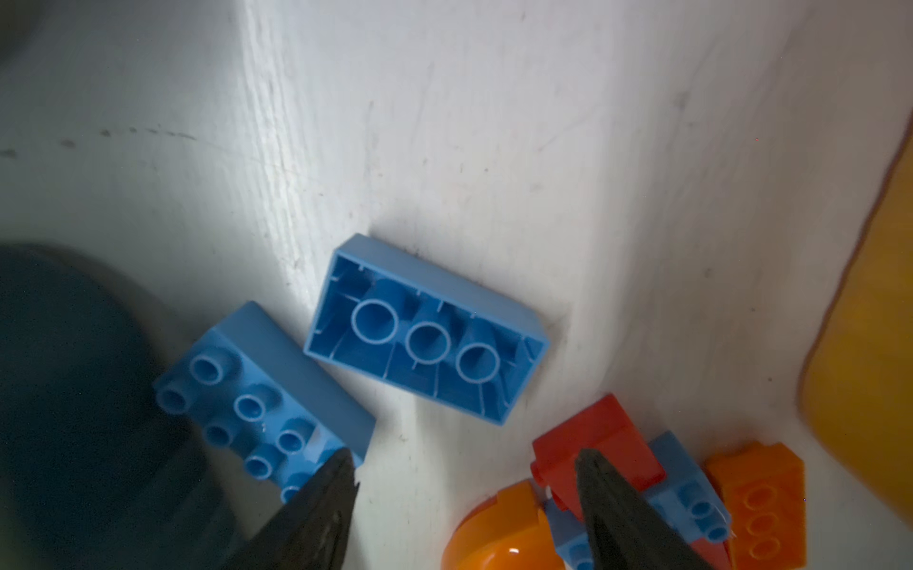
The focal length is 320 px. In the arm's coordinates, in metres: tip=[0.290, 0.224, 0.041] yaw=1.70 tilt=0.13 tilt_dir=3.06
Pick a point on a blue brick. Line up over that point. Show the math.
Blue brick: pixel (410, 325)
Going straight down, the gripper lands at: (455, 391)
Gap right in the image ≈ -0.012 m
Gap up in the image ≈ 0.037 m
Image right, in the arm's axes = (cos(yaw), sin(yaw)) = (cos(1.70), sin(1.70)) = (-0.129, 0.992)
Image up, in the arm's axes = (-sin(yaw), cos(yaw)) = (-0.992, -0.129)
Move = gap right * image right + gap up * image up = -0.012 * (-0.129, 0.992) + 0.037 * (-0.992, -0.129) = (-0.035, -0.017) m
Target = tip + move = (0.290, 0.224) + (-0.035, -0.017) = (0.255, 0.207) m
Distance to move = sqrt((-0.035)^2 + (-0.017)^2) = 0.039 m
Lined up to begin with (within 0.02 m)? 0.039 >= 0.02, so no
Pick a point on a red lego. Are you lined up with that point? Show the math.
Red lego: pixel (600, 428)
Going straight down, the gripper lands at: (455, 391)
Gap right in the image ≈ 0.054 m
Gap up in the image ≈ -0.010 m
Image right, in the arm's axes = (cos(yaw), sin(yaw)) = (cos(1.70), sin(1.70)) = (-0.129, 0.992)
Image up, in the arm's axes = (-sin(yaw), cos(yaw)) = (-0.992, -0.129)
Move = gap right * image right + gap up * image up = 0.054 * (-0.129, 0.992) + (-0.010) * (-0.992, -0.129) = (0.003, 0.055) m
Target = tip + move = (0.290, 0.224) + (0.003, 0.055) = (0.293, 0.279) m
Distance to move = sqrt(0.003^2 + 0.055^2) = 0.055 m
Lined up (within 0.02 m)? 0.055 >= 0.02, so no
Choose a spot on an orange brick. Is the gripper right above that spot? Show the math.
Orange brick: pixel (756, 478)
Going straight down, the gripper lands at: (455, 391)
Gap right in the image ≈ 0.119 m
Gap up in the image ≈ -0.032 m
Image right, in the arm's axes = (cos(yaw), sin(yaw)) = (cos(1.70), sin(1.70)) = (-0.129, 0.992)
Image up, in the arm's axes = (-sin(yaw), cos(yaw)) = (-0.992, -0.129)
Move = gap right * image right + gap up * image up = 0.119 * (-0.129, 0.992) + (-0.032) * (-0.992, -0.129) = (0.016, 0.122) m
Target = tip + move = (0.290, 0.224) + (0.016, 0.122) = (0.306, 0.346) m
Distance to move = sqrt(0.016^2 + 0.122^2) = 0.123 m
Lined up (within 0.02 m)? 0.123 >= 0.02, so no
